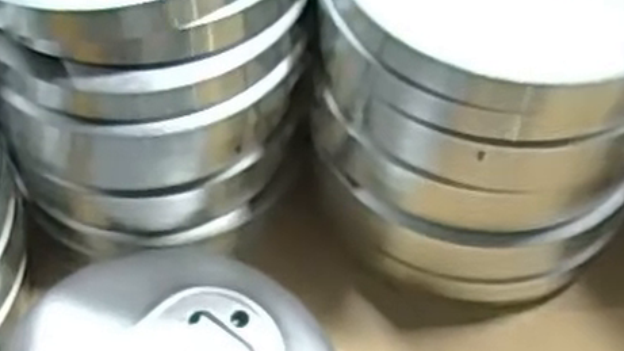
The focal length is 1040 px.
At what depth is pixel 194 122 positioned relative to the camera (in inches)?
15.78

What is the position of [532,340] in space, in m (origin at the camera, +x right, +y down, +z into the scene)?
(0.090, 0.069, 0.450)

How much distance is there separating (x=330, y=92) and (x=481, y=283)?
112 millimetres

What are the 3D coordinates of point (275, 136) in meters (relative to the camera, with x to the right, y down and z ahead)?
(-0.016, -0.016, 0.437)

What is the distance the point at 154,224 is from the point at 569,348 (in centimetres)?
17.9

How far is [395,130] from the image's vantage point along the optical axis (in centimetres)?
40.5

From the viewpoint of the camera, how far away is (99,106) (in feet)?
1.30

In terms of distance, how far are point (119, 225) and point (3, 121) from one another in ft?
0.23

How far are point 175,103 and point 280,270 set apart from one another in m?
0.10

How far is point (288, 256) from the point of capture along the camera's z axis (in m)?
0.46

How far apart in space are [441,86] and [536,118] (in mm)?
36

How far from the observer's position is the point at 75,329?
1.310 ft

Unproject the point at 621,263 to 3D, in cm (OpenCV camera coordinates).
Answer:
(13.1, 3.8, 46.9)

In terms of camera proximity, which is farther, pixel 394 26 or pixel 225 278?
pixel 225 278

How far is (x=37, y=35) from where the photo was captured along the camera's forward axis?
0.36 meters

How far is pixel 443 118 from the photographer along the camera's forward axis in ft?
1.28

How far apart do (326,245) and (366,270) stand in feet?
0.07

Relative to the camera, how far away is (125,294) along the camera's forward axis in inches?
16.28

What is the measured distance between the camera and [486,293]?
1.487ft

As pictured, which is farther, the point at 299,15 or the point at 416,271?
the point at 416,271
